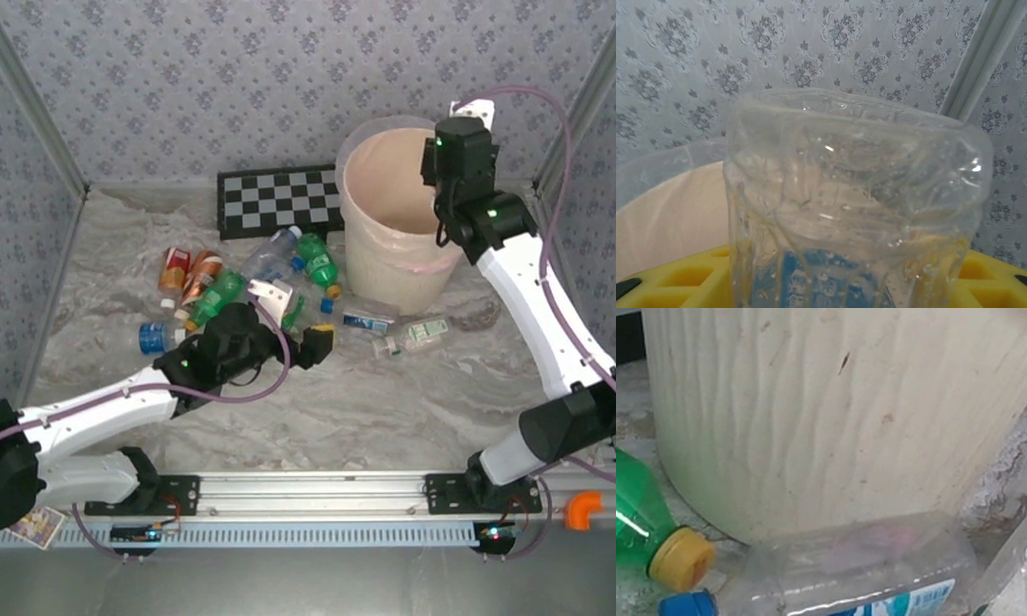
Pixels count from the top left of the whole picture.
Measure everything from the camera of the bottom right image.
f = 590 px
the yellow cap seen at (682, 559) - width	26 mm.
